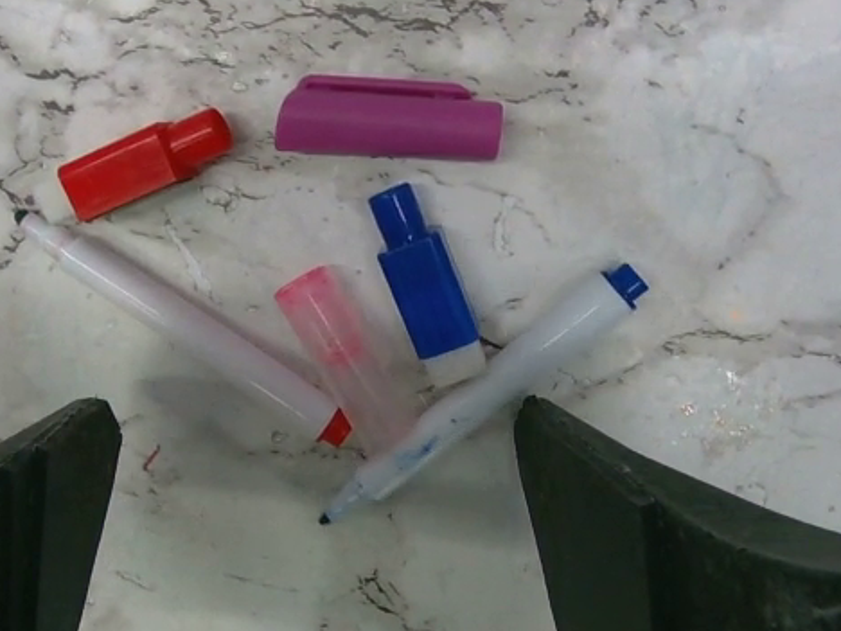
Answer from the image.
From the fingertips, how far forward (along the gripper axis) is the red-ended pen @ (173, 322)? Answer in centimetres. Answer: 2 cm
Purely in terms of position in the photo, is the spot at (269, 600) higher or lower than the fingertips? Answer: lower
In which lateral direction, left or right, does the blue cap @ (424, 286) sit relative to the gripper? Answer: right
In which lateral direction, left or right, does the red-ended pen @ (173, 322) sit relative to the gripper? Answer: left
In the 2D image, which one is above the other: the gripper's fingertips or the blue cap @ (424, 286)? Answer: the blue cap @ (424, 286)
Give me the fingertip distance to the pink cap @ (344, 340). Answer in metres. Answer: 0.02 m
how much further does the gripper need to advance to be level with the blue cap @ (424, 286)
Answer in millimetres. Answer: 14 mm
